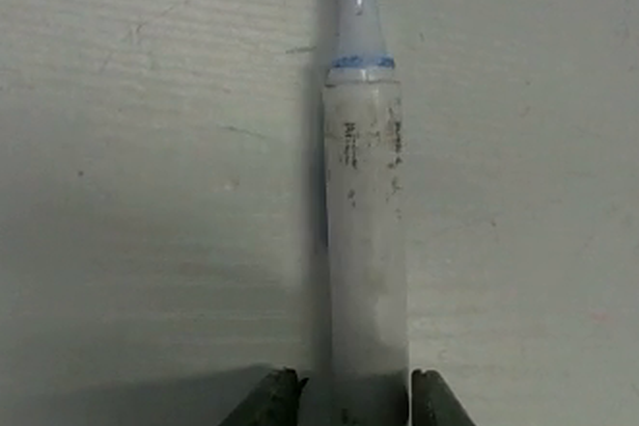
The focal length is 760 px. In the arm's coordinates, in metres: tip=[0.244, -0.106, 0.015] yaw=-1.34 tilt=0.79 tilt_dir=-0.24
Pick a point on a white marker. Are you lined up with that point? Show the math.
White marker: pixel (361, 95)
Going straight down, the gripper lands at: (364, 384)
Gap right in the image ≈ -0.008 m
Gap up in the image ≈ 0.055 m
Image right, in the arm's axes = (cos(yaw), sin(yaw)) = (cos(-1.34), sin(-1.34)) = (0.229, -0.973)
Image up, in the arm's axes = (-sin(yaw), cos(yaw)) = (0.973, 0.229)
Move = gap right * image right + gap up * image up = -0.008 * (0.229, -0.973) + 0.055 * (0.973, 0.229) = (0.052, 0.020) m
Goal = tip + move = (0.244, -0.106) + (0.052, 0.020) = (0.296, -0.086) m
Distance to move = sqrt(0.052^2 + 0.020^2) = 0.056 m
Lined up (within 0.02 m)? 0.056 >= 0.02, so no
